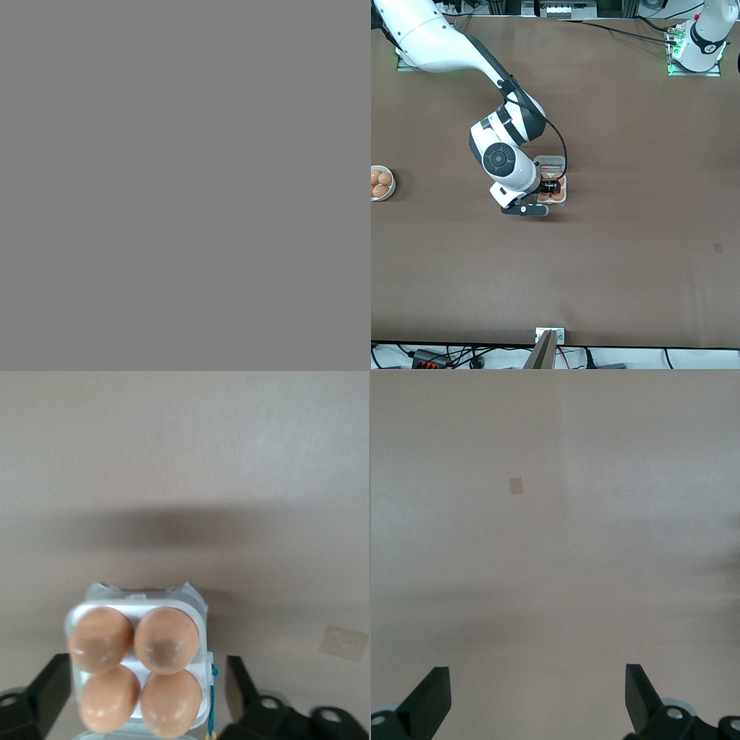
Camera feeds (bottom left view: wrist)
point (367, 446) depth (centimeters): 18.9
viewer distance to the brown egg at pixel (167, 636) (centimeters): 18.3
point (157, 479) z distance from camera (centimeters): 21.1
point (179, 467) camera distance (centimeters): 20.7
